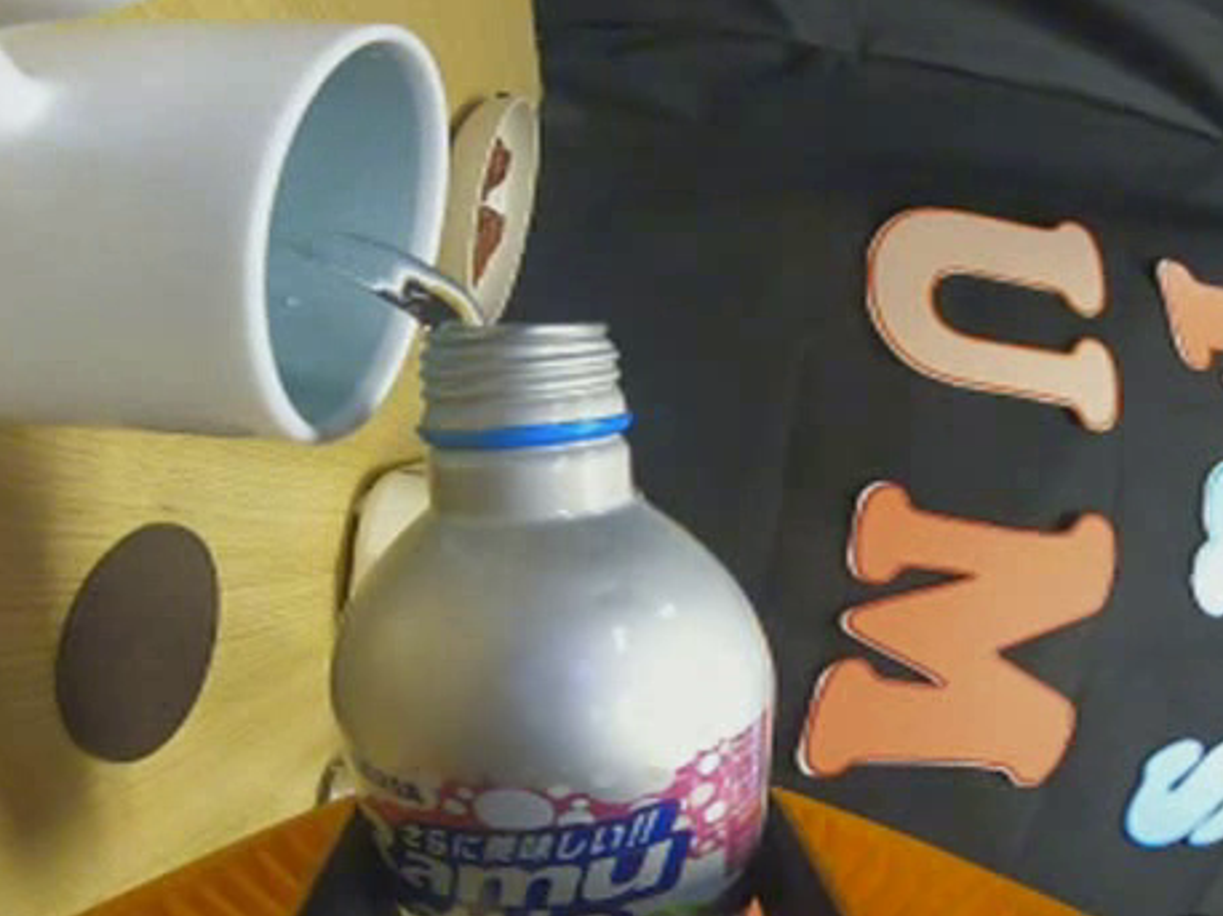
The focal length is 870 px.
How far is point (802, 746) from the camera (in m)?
0.79
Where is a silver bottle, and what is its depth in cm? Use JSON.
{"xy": [551, 628], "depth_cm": 10.5}
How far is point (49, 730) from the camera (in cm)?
22.9
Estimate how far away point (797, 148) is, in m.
0.81
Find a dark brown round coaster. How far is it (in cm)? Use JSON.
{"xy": [137, 642], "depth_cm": 27.9}
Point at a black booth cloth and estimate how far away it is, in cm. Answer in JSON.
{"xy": [954, 38], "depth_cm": 74.0}
